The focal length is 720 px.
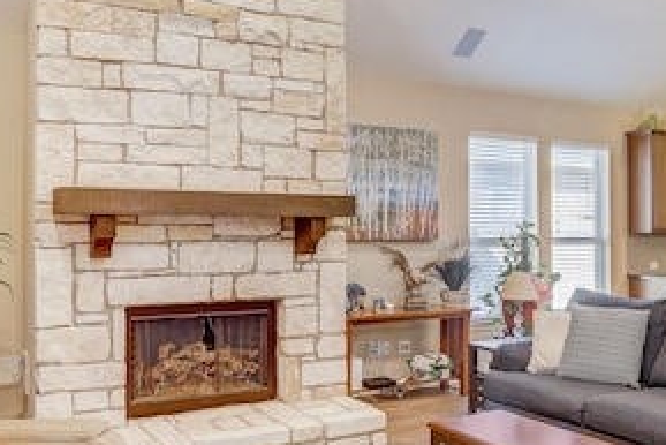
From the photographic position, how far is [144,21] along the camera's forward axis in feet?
14.3

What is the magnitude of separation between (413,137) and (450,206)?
71 cm

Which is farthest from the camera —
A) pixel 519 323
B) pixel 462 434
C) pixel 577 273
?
pixel 577 273

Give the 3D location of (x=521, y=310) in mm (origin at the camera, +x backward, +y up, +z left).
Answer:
(-6030, -737, -1595)

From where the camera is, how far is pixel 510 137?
6700 mm

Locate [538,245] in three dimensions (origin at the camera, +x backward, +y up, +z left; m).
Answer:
(-6.65, -0.21, -1.91)

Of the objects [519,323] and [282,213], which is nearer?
[282,213]

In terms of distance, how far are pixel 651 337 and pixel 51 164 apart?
357 centimetres

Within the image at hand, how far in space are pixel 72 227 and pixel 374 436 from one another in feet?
7.20

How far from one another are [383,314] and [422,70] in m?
2.10

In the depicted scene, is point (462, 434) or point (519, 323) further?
point (519, 323)

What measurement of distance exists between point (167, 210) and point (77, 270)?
61cm

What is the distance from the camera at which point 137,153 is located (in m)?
4.32

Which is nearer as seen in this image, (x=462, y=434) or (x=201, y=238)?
(x=462, y=434)

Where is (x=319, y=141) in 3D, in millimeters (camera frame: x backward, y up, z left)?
(-4866, 541, 87)

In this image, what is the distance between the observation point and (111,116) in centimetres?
425

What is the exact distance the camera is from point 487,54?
20.0ft

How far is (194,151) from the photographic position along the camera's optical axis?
4480 mm

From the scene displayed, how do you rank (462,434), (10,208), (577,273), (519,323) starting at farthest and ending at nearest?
(577,273) → (519,323) → (10,208) → (462,434)

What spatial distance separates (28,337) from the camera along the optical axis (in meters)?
4.55

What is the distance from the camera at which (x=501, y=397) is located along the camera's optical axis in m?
4.44

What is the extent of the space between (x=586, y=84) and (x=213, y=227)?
418 centimetres

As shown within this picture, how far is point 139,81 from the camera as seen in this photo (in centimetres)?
433
